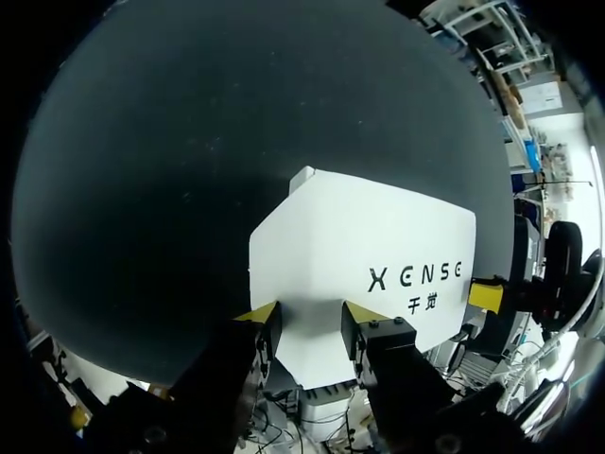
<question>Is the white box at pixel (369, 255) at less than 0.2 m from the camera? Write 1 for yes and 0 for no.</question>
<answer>1</answer>
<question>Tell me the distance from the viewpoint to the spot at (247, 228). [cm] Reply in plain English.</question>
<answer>The spot at (247, 228) lies at roughly 13.4 cm from the camera.</answer>
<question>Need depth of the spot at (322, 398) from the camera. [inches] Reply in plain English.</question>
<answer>From where the picture was taken, the spot at (322, 398) is about 27.2 in away.</answer>
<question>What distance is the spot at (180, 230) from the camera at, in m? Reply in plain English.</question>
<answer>The estimated depth of the spot at (180, 230) from the camera is 0.117 m.</answer>
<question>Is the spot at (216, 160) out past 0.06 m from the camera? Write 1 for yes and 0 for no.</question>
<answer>1</answer>
